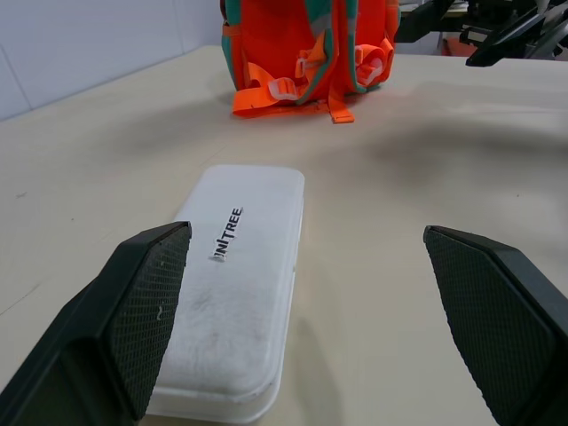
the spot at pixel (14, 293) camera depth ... 22.0 cm
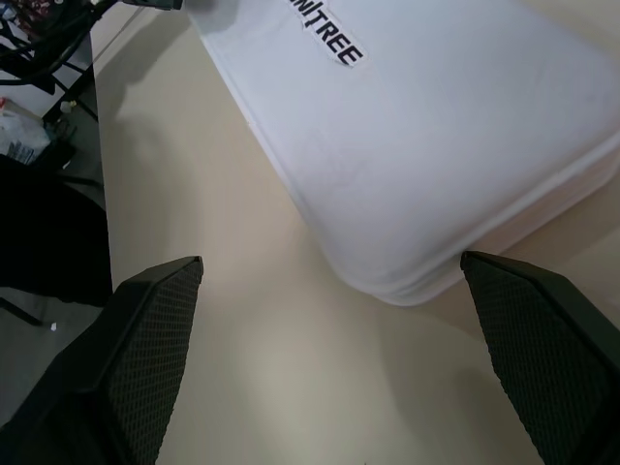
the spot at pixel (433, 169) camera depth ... 9.6 cm
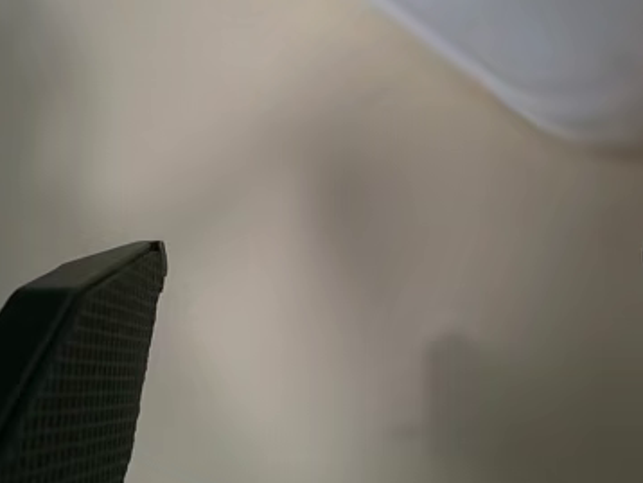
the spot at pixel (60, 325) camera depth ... 7.1 cm
